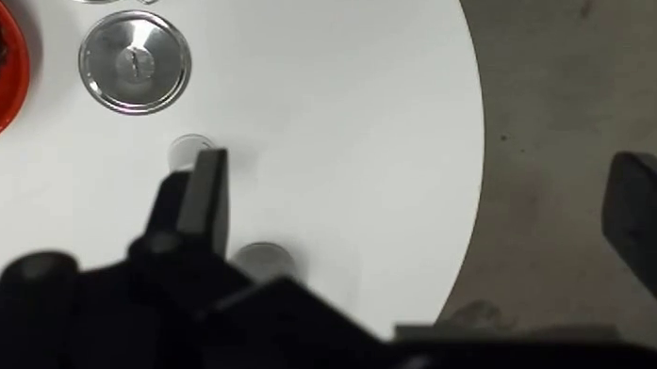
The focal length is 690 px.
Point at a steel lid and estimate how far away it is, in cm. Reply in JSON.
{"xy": [135, 56], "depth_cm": 61.9}
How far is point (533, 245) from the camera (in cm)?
174.6
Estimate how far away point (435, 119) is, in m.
0.666
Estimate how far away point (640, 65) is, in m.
1.597
